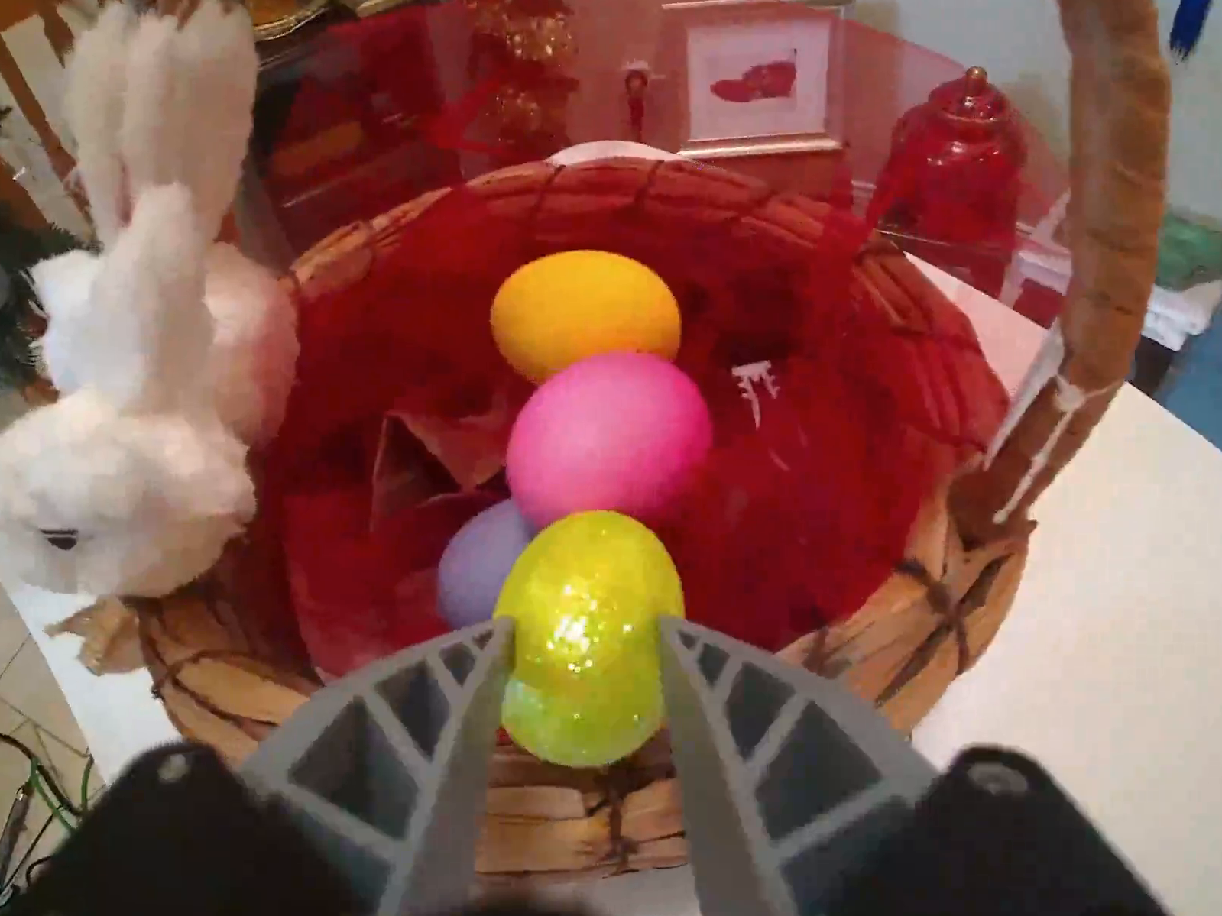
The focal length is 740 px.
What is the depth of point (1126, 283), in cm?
10.5
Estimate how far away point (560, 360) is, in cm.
18.4
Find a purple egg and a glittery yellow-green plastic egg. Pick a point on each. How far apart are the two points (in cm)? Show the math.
Purple egg: at (484, 548), depth ≈ 17.8 cm
Glittery yellow-green plastic egg: at (586, 590), depth ≈ 12.6 cm
Gap across the image ≈ 2.4 cm
Depth gap = 17.8 - 12.6 = 5.2 cm
Total distance = √(gap across the image² + depth gap²) = √(2.4² + 5.2²) = 5.7 cm
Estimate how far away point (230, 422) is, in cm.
17.5
